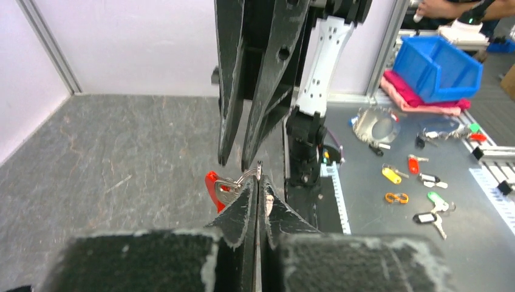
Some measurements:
Input: When adding a border on one side to centre the green tag seen at x=474, y=127, which side is left without a border, left or right?
Output: left
Input: Suppose the photo fades out column by column, beginning on the left. Is the green tag seen at x=474, y=127 gone before the middle of the picture?
Output: no
